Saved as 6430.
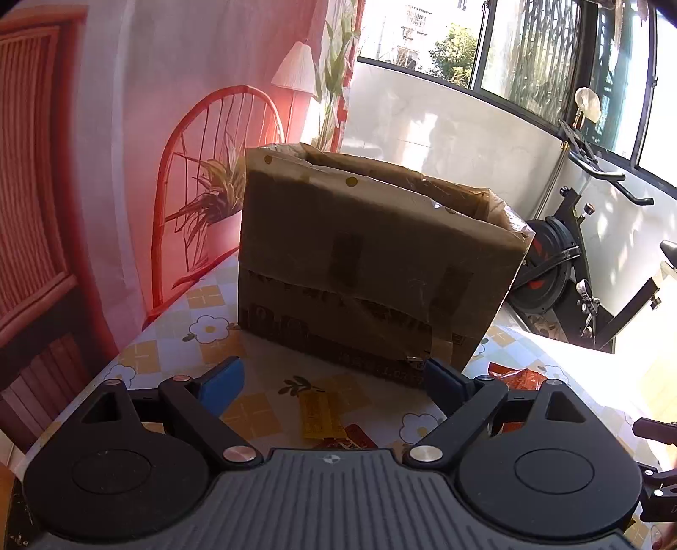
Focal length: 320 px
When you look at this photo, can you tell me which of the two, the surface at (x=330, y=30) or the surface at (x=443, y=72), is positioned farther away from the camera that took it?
the surface at (x=443, y=72)
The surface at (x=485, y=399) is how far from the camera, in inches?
approx. 3.2 inches
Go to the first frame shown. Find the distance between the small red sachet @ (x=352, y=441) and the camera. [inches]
approx. 11.8 inches
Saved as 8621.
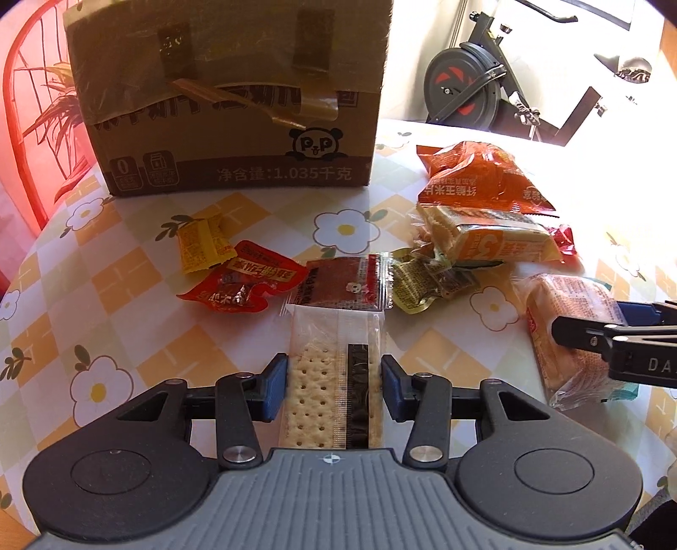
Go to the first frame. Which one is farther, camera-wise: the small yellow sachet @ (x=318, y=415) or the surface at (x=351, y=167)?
the surface at (x=351, y=167)
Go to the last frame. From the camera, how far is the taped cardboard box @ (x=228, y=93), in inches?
approx. 8.4 inches
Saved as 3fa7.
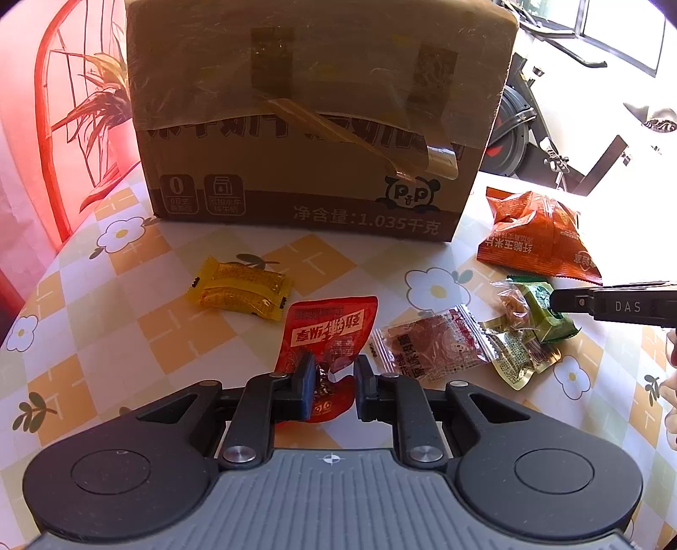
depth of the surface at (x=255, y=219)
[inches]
approx. 10.7 inches
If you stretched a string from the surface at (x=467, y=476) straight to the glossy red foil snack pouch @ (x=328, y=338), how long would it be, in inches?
approx. 3.5 inches
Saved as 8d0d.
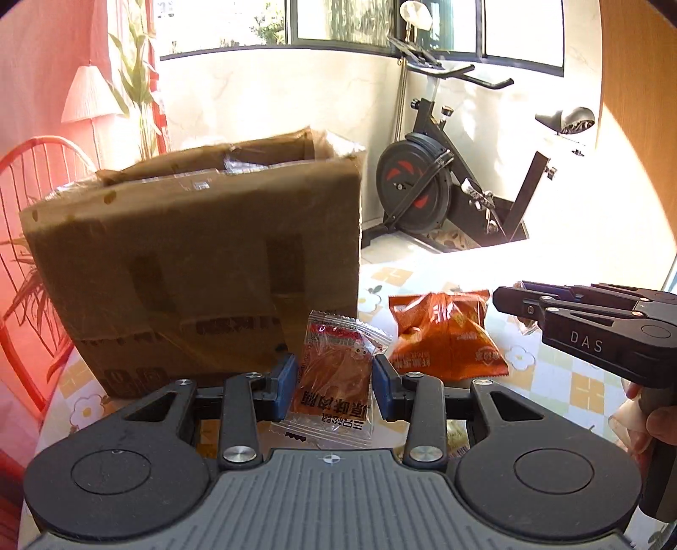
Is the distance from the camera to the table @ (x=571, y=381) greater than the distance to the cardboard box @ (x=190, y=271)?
yes
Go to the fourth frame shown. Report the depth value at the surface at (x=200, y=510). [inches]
approx. 1.6 inches
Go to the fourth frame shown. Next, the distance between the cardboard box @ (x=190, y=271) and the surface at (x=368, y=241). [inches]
approx. 56.7 inches
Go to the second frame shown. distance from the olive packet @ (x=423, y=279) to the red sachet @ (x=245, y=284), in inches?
approx. 5.0 inches
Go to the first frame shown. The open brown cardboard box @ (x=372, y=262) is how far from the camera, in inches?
approx. 12.0 inches
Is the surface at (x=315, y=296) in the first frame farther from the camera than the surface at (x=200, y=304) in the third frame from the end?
yes
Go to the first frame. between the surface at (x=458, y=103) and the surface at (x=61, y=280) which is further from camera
the surface at (x=458, y=103)
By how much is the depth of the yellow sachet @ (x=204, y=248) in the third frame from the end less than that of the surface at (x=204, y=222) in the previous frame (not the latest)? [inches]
1.9 inches
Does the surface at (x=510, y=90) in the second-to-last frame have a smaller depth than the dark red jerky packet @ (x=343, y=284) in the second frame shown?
no
